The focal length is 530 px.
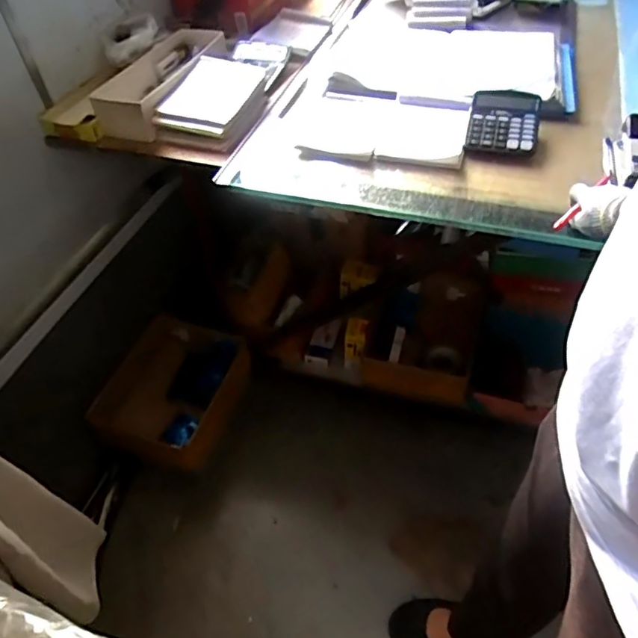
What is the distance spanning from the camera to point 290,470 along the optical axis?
1.388 m

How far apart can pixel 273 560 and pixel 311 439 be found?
1.018 ft

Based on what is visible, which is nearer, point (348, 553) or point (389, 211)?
point (389, 211)

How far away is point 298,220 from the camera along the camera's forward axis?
1.425 m

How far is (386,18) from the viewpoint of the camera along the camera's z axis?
138.8 cm

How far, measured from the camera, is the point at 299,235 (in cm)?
144.2

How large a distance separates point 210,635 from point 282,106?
1118 millimetres

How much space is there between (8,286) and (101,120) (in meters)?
0.575

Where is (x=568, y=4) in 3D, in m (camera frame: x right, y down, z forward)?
(0.609, -0.766, 1.294)

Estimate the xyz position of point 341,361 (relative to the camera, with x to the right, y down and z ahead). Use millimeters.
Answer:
(60, 116, 1454)

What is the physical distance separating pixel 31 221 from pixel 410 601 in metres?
1.209

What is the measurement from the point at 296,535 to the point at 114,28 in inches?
47.98

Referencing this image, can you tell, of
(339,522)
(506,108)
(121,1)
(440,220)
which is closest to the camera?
(440,220)

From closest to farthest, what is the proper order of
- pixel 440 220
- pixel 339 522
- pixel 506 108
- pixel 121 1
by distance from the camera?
1. pixel 440 220
2. pixel 506 108
3. pixel 121 1
4. pixel 339 522

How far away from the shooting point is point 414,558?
1.231 metres

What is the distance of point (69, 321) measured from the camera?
1.250 m

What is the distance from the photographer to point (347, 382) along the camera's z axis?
4.800 feet

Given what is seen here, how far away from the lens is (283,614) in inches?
46.42

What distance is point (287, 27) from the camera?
1.267 m

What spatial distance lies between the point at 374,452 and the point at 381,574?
0.299 metres

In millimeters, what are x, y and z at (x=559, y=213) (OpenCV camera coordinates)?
(355, -156, 781)

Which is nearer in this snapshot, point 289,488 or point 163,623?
point 163,623

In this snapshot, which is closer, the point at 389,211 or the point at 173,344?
the point at 389,211
